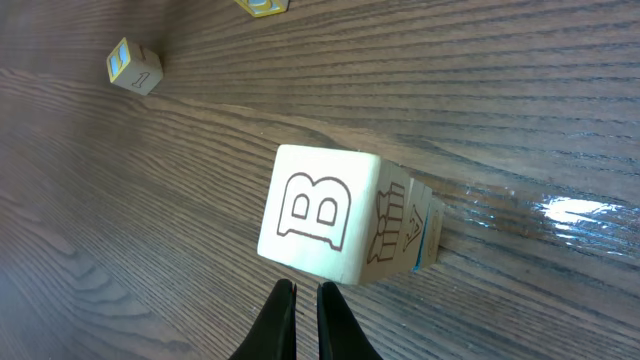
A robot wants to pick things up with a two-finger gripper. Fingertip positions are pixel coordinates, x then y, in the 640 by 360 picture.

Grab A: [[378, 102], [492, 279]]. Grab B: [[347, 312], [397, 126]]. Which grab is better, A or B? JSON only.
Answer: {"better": "B", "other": "slips"}

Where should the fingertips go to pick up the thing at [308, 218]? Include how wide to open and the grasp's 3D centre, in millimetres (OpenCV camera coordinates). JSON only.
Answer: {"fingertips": [[358, 119], [365, 326]], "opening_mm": 65, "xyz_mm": [14, 12, 103]}

